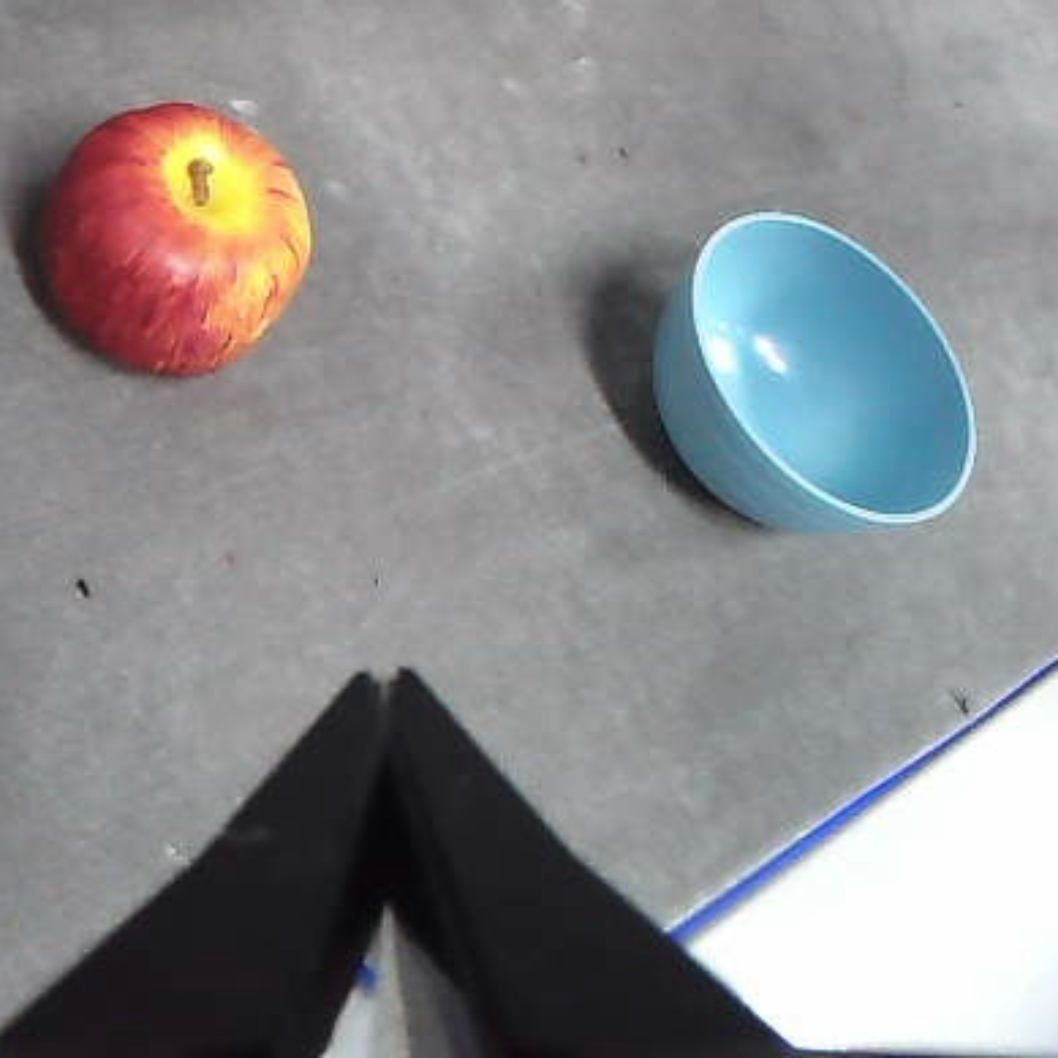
### Want the apple farther from the image centre? Push it from which side, right or left?
a) right b) left
a

### If someone looks at this photo as it is, which side, right or left, should they search for the blue bowl at (811, 384)?
a) right b) left
a

